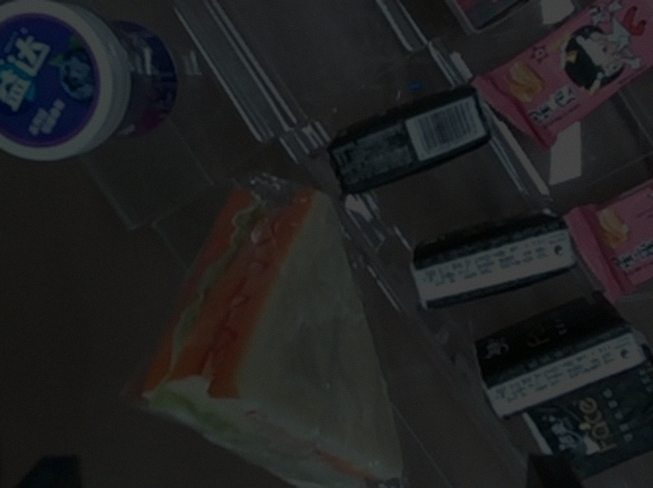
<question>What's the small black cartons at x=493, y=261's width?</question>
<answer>Approx. 33 mm</answer>
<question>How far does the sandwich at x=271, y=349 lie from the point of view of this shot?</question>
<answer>Approx. 260 mm</answer>
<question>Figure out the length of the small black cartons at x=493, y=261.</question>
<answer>Approx. 73 mm</answer>
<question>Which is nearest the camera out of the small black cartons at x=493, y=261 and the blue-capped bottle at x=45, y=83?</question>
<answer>The blue-capped bottle</answer>
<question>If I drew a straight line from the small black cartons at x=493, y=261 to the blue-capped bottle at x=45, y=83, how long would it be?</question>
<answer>Approx. 203 mm</answer>
